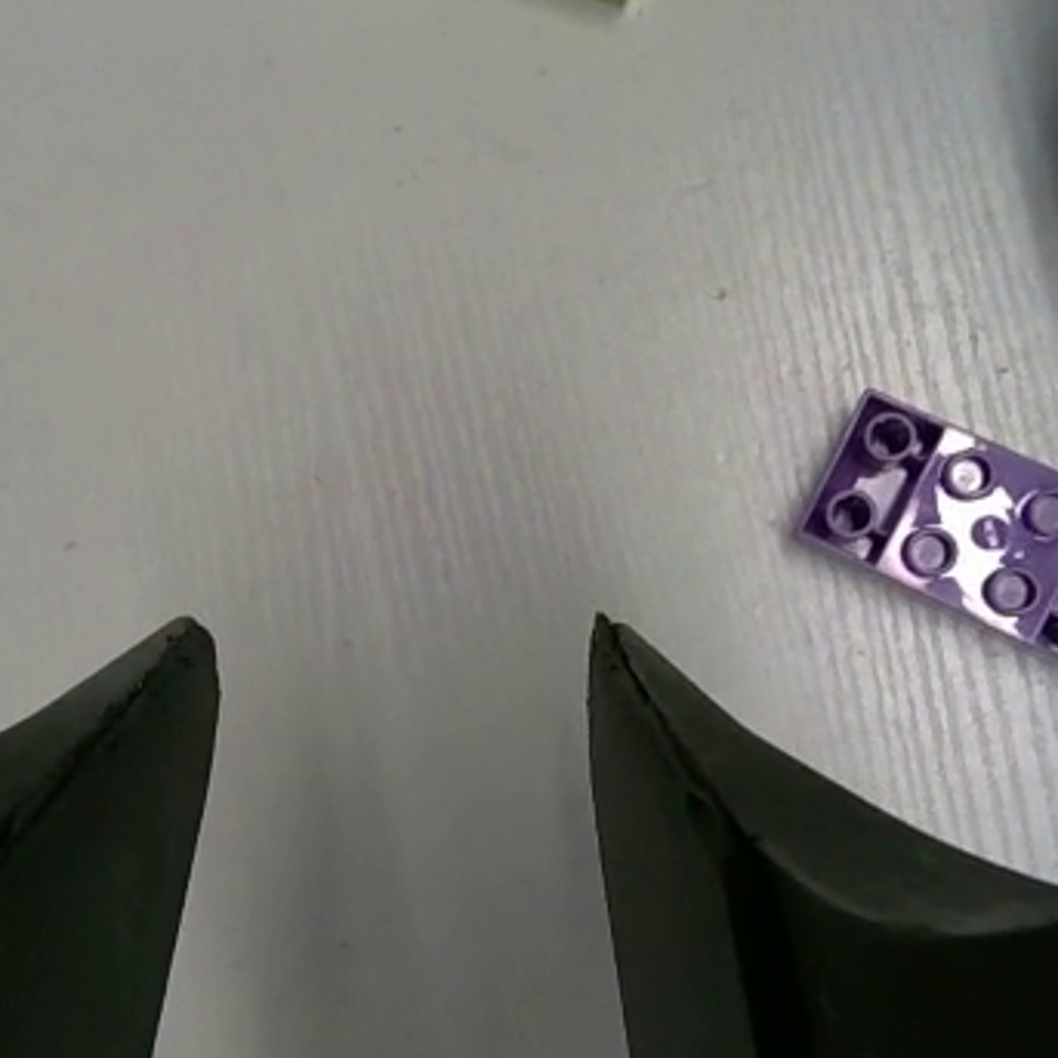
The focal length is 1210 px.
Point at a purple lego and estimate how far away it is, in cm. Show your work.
Position in the image: (939, 510)
Endpoints: (959, 609), (1029, 461)
Apparent size = √((1029 - 959)² + (609 - 461)²) = 164 px
Physical size ≈ 3.0 cm
Depth = focal length × physical size / apparent size = 1210 × 3.0 / 164 = 22.1 cm
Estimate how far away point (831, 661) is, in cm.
24.5
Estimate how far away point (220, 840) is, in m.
0.271
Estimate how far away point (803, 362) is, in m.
0.251
